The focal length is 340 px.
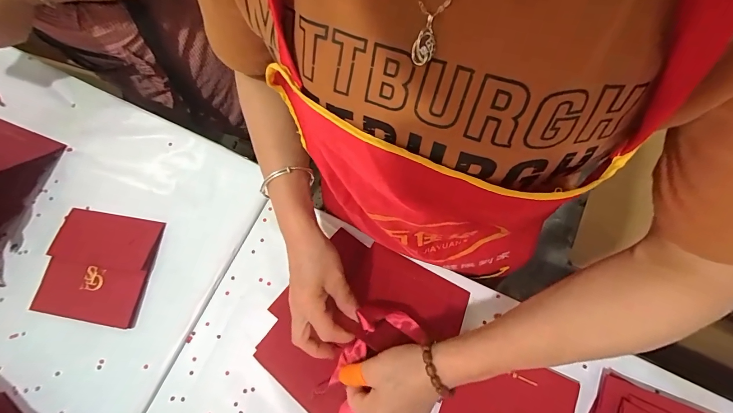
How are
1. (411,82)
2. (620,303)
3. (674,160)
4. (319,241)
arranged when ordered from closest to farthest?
(411,82) < (674,160) < (620,303) < (319,241)

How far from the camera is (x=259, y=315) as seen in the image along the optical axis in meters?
0.439

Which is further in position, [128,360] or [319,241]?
[128,360]

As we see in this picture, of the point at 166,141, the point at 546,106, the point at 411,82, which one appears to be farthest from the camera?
the point at 166,141

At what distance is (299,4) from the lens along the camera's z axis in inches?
6.74

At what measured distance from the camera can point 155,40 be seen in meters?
0.563

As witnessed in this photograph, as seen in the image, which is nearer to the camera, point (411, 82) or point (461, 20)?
point (461, 20)

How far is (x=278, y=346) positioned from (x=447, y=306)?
0.687ft

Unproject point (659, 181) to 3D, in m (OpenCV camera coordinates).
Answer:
(0.183, -0.015, 0.209)

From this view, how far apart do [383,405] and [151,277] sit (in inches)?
13.52

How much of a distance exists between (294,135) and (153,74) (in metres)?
0.440

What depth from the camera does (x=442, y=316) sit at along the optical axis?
0.405 meters

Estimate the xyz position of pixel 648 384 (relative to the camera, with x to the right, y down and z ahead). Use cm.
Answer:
(33.5, 21.1, 39.8)

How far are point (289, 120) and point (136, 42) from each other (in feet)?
1.311

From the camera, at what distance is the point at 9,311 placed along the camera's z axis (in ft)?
1.448

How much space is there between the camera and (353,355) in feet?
1.132

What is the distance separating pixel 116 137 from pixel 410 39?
526 mm

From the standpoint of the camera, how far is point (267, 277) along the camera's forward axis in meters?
0.446

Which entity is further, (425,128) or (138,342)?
(138,342)

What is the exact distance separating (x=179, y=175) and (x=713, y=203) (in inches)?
21.64

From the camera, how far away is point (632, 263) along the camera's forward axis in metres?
0.245

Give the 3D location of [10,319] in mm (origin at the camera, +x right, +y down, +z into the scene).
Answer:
(-465, 147, 437)

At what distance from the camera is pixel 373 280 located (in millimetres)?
413
